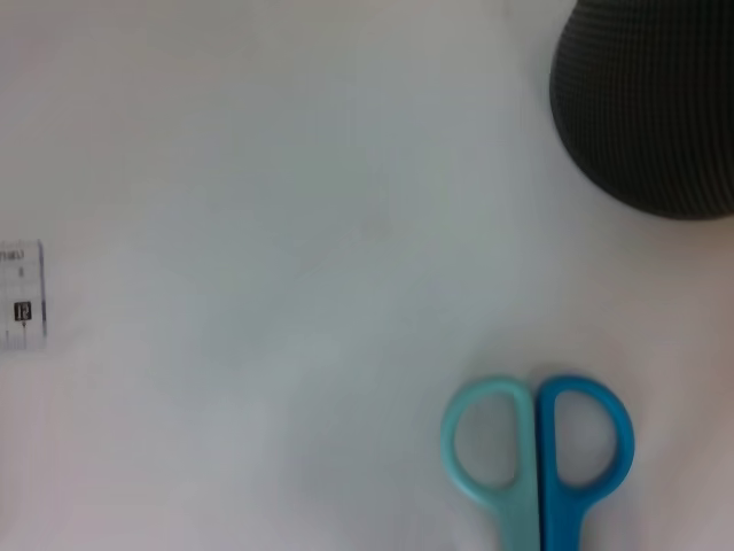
At what distance from the camera does the point at x=594, y=113 appear?
Approximately 177 mm.
is the point at x=646, y=447 closer than 130 mm to the camera
Yes or no?
No.
How far do you reckon the point at x=594, y=113 is from the point at x=179, y=33?
Approximately 124 mm.
From where this photo was taken, how far away is the point at x=145, y=44?
Approximately 211 mm.
Range to the point at x=286, y=49?
Approximately 210 mm.
